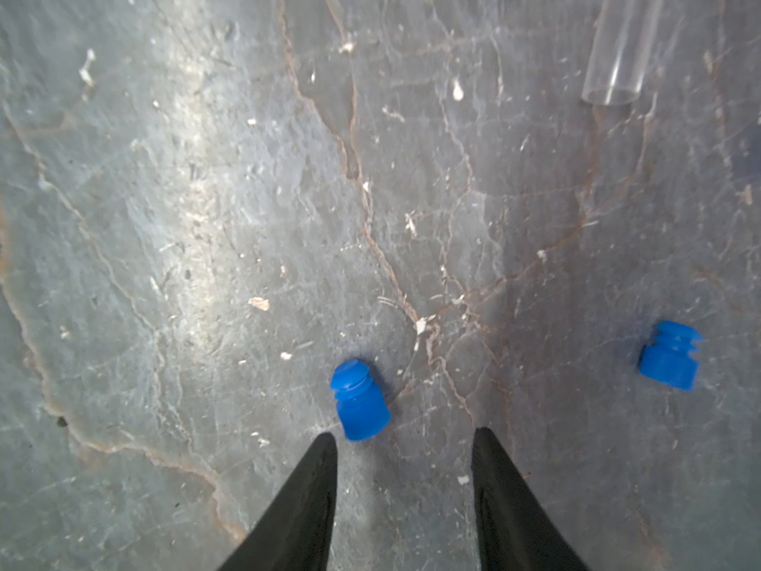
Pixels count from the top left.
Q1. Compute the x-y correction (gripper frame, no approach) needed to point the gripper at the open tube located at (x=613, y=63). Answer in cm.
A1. 6.6 to the right / 9.9 up

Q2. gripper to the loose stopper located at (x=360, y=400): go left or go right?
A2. left

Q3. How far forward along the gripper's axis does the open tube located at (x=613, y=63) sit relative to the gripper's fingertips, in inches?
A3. 2.2

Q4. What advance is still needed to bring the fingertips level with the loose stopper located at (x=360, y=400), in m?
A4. 0.016

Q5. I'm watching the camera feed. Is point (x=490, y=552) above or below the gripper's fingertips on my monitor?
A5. below

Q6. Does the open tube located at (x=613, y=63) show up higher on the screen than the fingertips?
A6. yes

